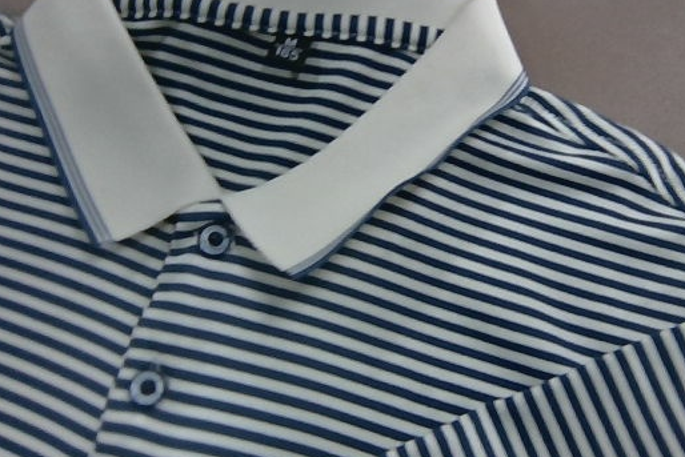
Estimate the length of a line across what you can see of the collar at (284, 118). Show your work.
Actual span ≈ 15.7 cm
Opposite edges: (31, 88), (457, 139)
Apparent span = √((457 - 31)² + (139 - 88)²) = 429 px
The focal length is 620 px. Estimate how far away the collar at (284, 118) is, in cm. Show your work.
Depth = focal length × actual span / apparent span = 620 × 15.7 / 429 = 22.7 cm
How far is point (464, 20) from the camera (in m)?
0.24
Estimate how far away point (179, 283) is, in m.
0.21
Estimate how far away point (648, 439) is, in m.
0.20
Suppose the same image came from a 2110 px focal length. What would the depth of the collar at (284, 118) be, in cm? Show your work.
Depth = focal length × actual span / apparent span = 2110 × 15.7 / 429 = 77.2 cm
